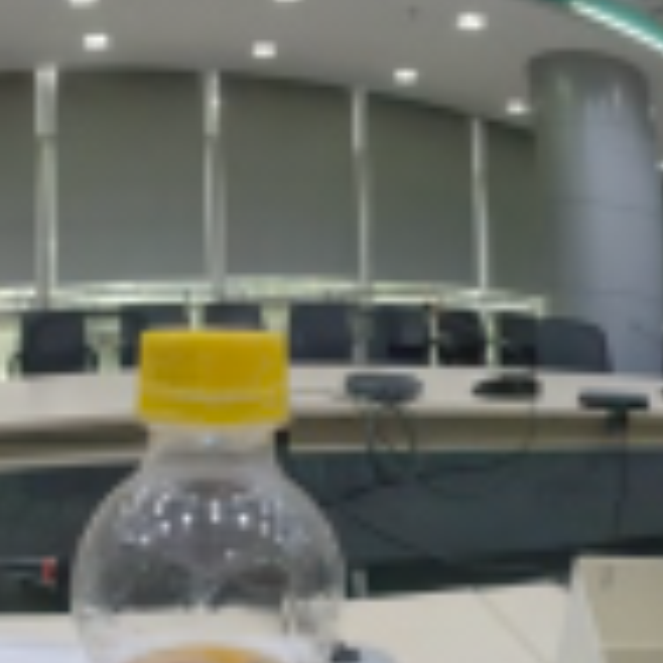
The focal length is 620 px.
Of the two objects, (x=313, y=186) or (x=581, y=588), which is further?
(x=313, y=186)

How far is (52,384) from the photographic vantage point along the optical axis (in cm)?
191.6

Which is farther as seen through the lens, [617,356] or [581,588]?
[617,356]

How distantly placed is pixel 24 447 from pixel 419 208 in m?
5.018

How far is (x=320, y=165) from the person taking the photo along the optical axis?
541.2 cm

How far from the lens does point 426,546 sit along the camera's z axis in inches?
73.80

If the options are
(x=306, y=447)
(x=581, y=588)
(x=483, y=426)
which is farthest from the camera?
(x=483, y=426)

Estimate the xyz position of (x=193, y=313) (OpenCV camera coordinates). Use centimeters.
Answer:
(-105.3, -15.6, 474.3)

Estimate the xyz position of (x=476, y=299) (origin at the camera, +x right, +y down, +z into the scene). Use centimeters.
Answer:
(147.4, -37.7, 620.2)

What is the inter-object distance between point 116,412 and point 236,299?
376.7 centimetres

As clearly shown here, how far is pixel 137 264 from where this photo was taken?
4.780 m

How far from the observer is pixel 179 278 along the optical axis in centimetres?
493.5

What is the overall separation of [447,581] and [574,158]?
332.9 cm

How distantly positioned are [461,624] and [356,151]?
17.851 feet

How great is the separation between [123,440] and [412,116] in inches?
203.90

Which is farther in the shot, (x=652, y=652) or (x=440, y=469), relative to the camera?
(x=440, y=469)

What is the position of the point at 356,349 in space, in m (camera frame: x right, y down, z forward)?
(0.212, 0.140, 5.276)

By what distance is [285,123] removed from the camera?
5260 mm

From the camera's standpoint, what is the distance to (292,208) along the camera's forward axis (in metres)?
5.330

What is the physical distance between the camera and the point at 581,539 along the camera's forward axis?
2027 mm

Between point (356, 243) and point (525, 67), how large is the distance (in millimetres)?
2286

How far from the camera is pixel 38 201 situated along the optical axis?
14.458 ft

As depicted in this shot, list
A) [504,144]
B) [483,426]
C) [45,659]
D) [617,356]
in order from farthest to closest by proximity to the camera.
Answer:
[504,144], [617,356], [483,426], [45,659]
